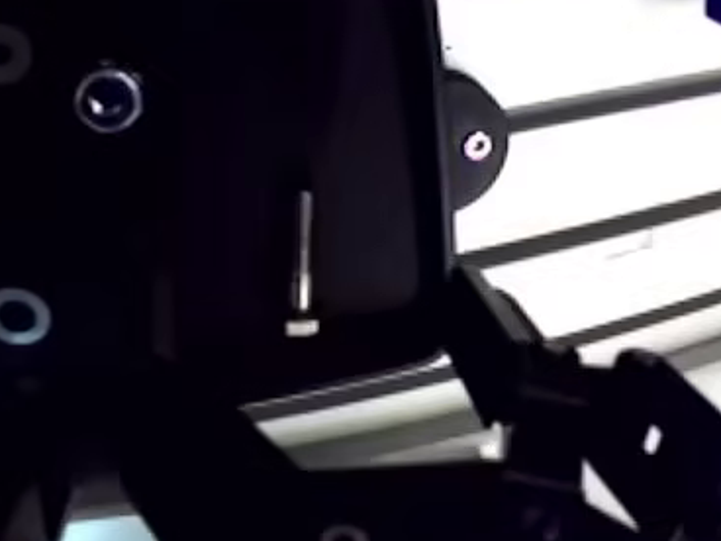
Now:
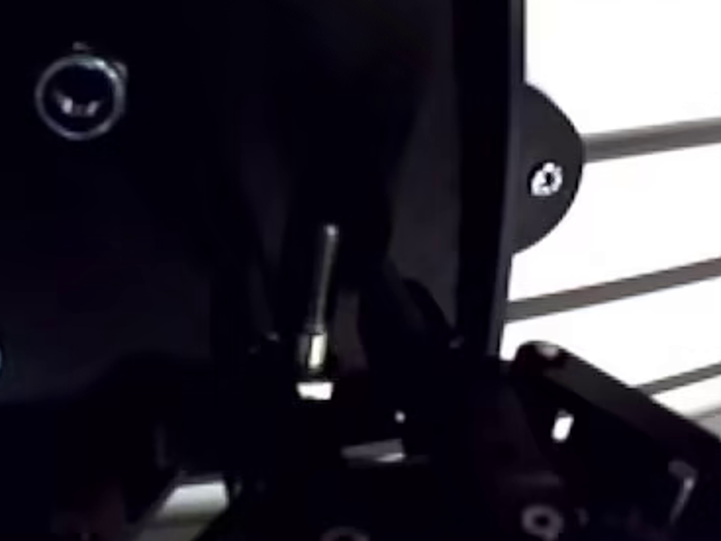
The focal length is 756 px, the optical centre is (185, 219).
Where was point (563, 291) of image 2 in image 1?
[502, 243]
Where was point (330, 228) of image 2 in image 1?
[305, 193]
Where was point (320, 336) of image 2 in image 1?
[306, 282]
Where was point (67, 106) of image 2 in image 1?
[98, 109]
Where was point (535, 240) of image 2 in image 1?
[475, 197]
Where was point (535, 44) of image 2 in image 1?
[458, 39]
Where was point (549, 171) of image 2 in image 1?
[479, 138]
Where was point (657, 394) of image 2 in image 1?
[616, 336]
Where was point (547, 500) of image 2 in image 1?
on the gripper
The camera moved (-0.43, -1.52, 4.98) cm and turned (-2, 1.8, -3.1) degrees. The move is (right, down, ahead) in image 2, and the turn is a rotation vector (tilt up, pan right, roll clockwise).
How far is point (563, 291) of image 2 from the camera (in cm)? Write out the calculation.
In image 1: (502, 243)
Lens distortion: too large to triangulate
Depth ≈ 19.7 cm
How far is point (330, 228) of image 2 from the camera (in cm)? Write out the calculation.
In image 1: (305, 193)
Lens distortion: small
With the camera's turn undone = (305, 193) rotated by (2, -1.8, 3.1) degrees = (283, 173)
Shift in y = 173 - 228 = -55 px
Pixels from centre = 173 - 219 = -46 px
Depth = (focal length * move down - pixels from centre * move ahead) / shift = (756 * (-1.52) - (-46) * 4.98) / (-55) = (-1149.12 - (-229.08)) / (-55) = -920.04 / (-55) = 16.7 cm
